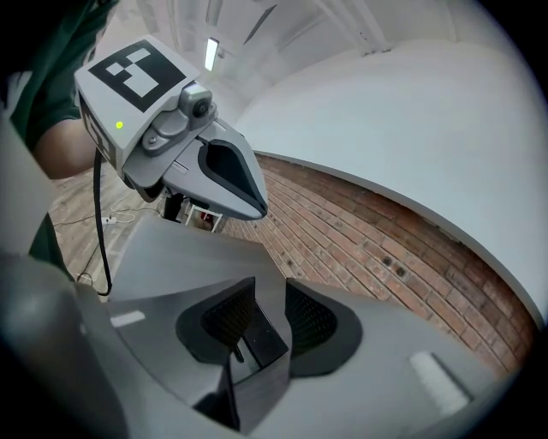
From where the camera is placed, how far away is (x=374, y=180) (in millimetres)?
425

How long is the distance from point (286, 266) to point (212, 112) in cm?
81.9

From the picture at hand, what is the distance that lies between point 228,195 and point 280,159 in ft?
3.749

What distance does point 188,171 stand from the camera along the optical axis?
9.5cm

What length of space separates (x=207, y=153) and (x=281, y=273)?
80.5 cm

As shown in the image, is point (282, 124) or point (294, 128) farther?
point (282, 124)

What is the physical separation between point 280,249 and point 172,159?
2.769 feet

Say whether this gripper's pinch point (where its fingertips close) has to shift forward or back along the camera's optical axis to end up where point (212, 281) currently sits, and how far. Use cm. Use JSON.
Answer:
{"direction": "forward", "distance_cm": 35.5}

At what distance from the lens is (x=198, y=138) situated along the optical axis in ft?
0.338

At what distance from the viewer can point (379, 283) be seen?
1.313ft

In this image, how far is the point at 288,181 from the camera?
1028 millimetres

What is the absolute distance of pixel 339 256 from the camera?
0.572m

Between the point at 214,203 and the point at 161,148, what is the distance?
6.4 centimetres

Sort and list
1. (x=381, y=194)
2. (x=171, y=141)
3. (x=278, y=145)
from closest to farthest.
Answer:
(x=171, y=141) → (x=381, y=194) → (x=278, y=145)

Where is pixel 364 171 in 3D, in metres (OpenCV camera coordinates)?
(0.391, -0.183, 0.466)

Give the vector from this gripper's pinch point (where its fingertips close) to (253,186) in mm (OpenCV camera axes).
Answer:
(-13, -84, 31)

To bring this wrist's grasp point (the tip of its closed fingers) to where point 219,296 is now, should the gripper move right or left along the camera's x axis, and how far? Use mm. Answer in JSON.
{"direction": "left", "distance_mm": 25}

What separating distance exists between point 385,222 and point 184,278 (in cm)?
83.7

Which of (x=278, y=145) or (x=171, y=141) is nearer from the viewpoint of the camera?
(x=171, y=141)

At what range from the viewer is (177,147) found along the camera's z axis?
0.088m

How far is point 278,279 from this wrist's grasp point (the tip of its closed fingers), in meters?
0.689

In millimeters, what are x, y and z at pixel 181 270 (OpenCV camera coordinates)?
(-345, 210, 413)

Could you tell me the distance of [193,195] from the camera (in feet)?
0.324

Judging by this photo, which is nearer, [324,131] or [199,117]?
[199,117]

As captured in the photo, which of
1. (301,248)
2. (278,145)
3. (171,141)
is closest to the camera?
(171,141)

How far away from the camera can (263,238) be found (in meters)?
1.037

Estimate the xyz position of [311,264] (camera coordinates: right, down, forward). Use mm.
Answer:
(216, 270, 670)
